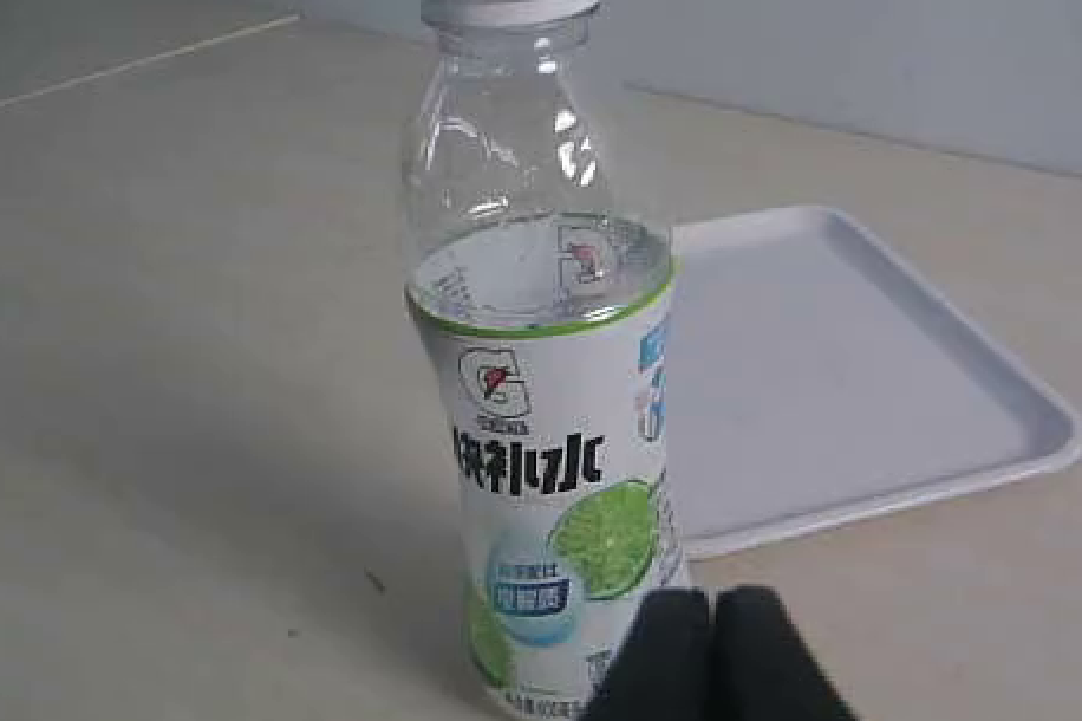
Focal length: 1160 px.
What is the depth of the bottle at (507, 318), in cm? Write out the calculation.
Actual span ~ 6.1 cm
Endpoints: (413, 322), (670, 312)
Apparent span = sqrt((670 - 413)**2 + (322 - 312)**2) = 257 px
Depth = focal length * actual span / apparent span = 1160 * 6.1 / 257 = 27.5 cm
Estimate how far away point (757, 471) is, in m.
0.43
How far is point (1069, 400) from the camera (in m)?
0.47
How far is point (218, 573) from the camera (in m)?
0.39
